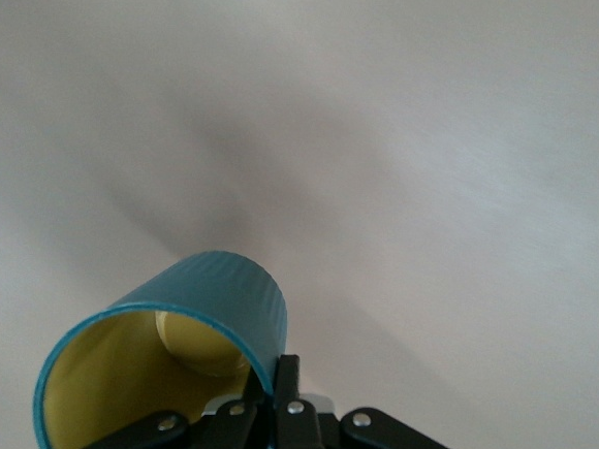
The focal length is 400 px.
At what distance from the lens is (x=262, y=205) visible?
0.32m

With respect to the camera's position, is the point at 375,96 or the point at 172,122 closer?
the point at 375,96

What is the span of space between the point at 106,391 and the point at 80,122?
253 mm

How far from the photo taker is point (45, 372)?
136 mm

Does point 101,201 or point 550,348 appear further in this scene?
point 101,201

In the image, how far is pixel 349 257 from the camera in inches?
12.61

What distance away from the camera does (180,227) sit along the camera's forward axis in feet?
1.12

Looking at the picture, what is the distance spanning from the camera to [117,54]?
32.0cm

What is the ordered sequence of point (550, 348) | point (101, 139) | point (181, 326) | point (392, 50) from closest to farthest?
point (181, 326) < point (392, 50) < point (550, 348) < point (101, 139)

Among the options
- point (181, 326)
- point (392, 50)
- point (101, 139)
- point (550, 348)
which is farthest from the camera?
point (101, 139)

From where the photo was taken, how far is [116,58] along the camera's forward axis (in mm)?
320

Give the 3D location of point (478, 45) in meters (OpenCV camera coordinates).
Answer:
(0.123, -0.123, 0.273)

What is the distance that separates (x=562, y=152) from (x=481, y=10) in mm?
112

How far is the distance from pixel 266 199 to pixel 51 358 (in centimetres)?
20.7

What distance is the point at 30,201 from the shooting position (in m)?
0.36

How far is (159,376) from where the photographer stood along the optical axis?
0.653 feet

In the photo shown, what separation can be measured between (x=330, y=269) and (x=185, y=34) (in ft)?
0.71

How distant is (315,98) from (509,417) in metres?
0.30

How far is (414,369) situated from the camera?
0.33 meters

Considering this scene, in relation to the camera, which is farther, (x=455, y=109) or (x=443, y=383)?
(x=443, y=383)

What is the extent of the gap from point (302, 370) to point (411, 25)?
0.939 ft

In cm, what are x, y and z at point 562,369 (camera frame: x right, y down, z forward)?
(20.7, 11.4, 30.8)

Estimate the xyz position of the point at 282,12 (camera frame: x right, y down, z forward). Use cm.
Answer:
(-1.2, -15.4, 29.2)
